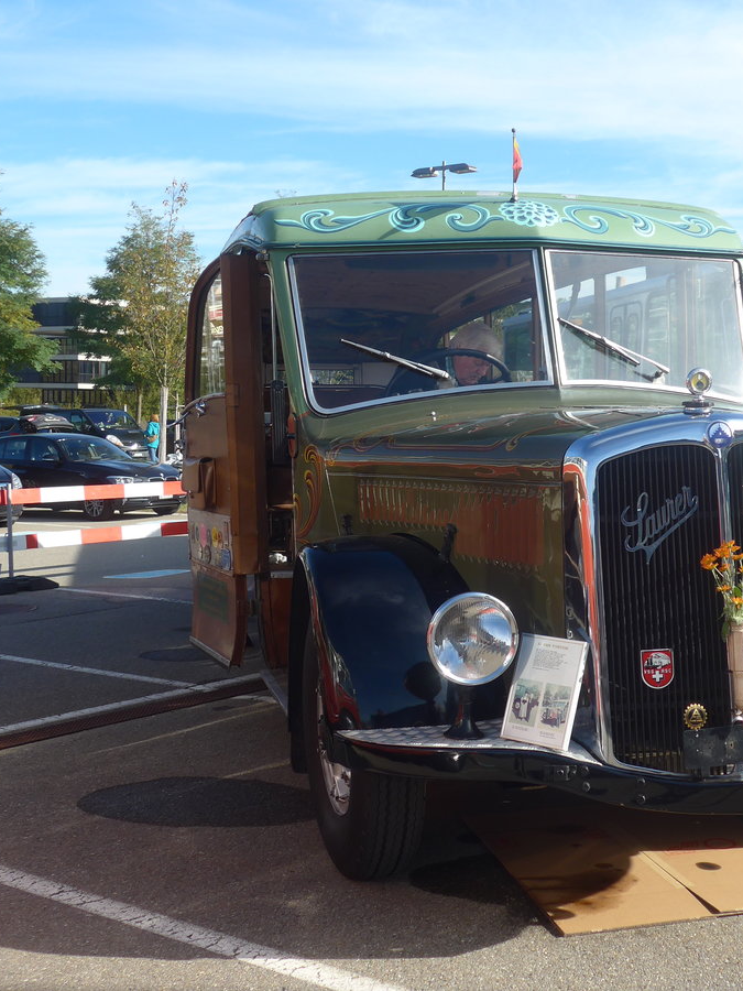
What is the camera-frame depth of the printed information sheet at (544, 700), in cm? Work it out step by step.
Edge pixels: (556, 637), (533, 745)
Physical span across the line of sight ~ 32.5 cm
Span in pixels = sqrt((556 - 533)**2 + (745 - 637)**2) = 110 px
Focal length ~ 1270 px
Distance = focal length * physical span / span in pixels = 1270 * 32.5 / 110 = 375.2 cm
